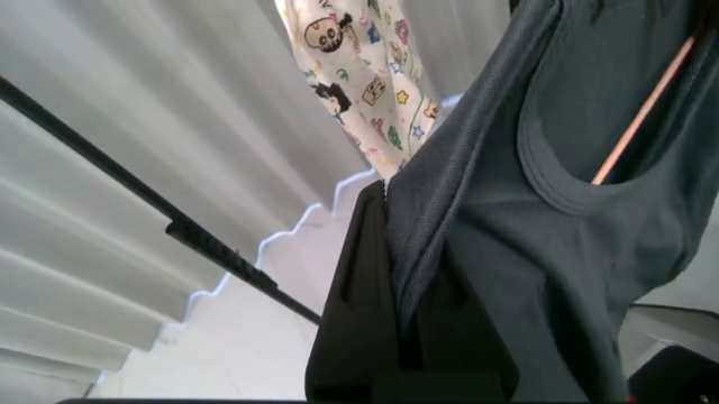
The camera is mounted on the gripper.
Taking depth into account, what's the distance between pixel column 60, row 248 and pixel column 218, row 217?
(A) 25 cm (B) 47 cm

B

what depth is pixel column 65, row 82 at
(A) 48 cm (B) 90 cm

B

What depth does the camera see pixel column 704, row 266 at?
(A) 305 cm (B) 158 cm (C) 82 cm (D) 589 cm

C

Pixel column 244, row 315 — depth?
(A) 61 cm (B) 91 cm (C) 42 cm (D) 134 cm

D

